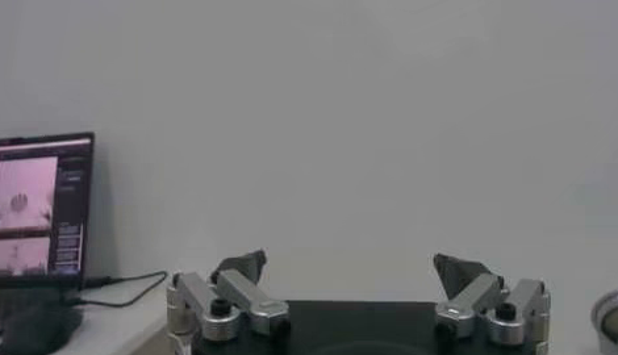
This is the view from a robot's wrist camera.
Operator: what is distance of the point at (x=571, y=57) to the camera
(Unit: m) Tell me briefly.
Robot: 0.60 m, roughly.
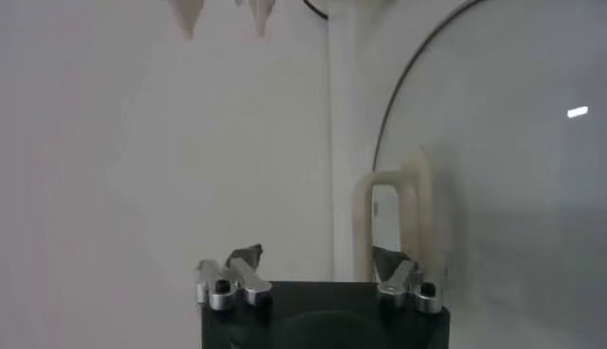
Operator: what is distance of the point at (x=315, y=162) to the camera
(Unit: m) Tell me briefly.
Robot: 0.52 m, roughly.
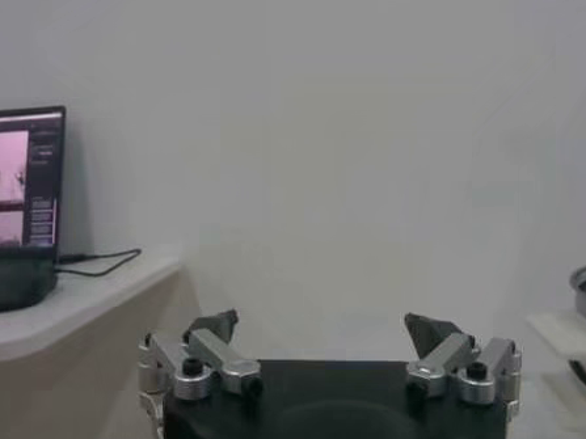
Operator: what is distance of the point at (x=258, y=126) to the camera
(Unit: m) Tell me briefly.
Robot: 0.67 m, roughly.
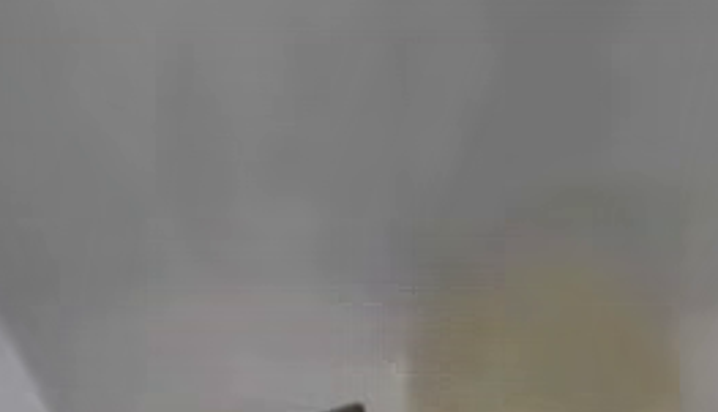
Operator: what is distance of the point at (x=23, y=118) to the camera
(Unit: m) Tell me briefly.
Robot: 0.24 m, roughly.
